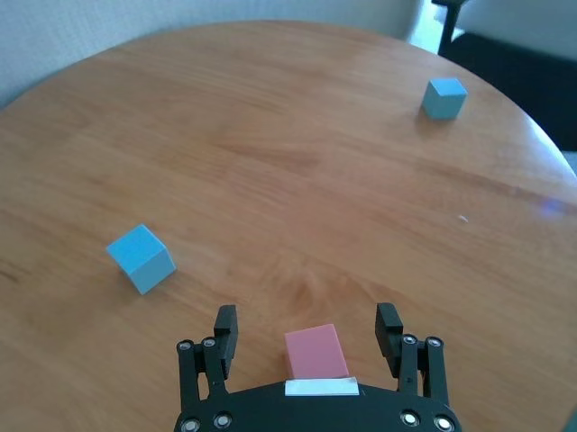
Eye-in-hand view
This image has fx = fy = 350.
Query: What is the distance between the camera and the pink block?
Result: 19.8 cm.
Query: Let me know the depth of the spot at pixel (330,58).
Result: 45.8 cm.
